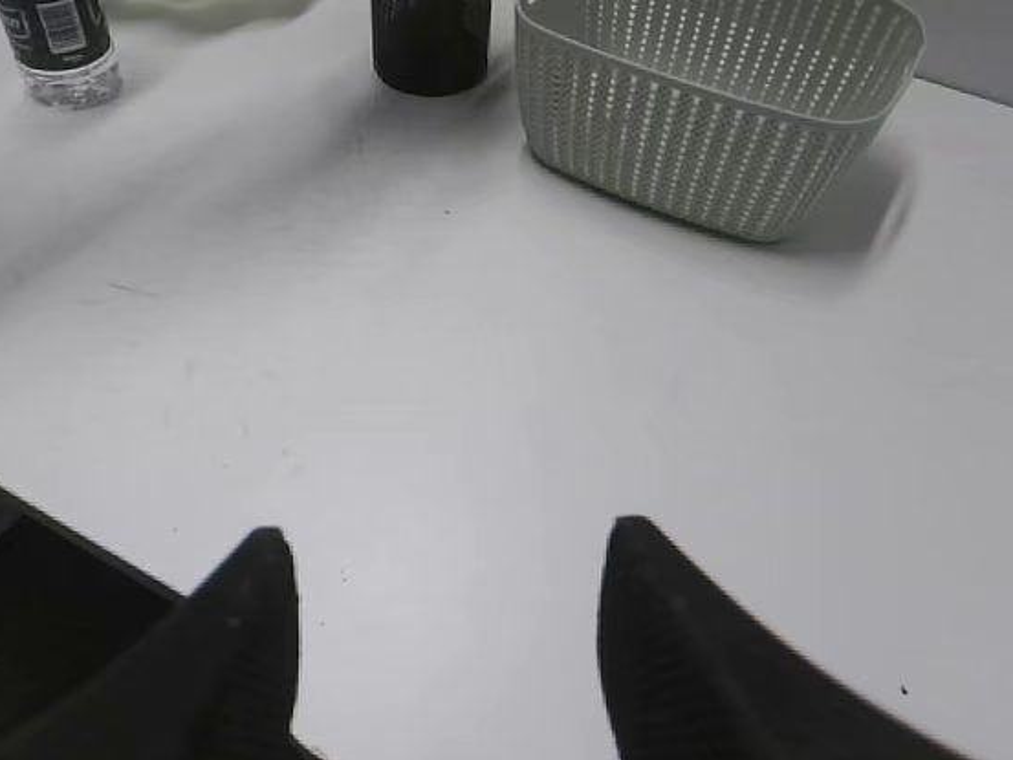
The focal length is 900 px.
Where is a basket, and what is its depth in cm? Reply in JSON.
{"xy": [706, 119], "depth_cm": 44.5}
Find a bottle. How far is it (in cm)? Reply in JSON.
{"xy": [57, 44], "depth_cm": 52.9}
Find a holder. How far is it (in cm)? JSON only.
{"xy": [431, 44], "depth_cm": 56.1}
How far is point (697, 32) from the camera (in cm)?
57.6
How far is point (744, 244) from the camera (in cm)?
49.8
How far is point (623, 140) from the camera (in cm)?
48.2
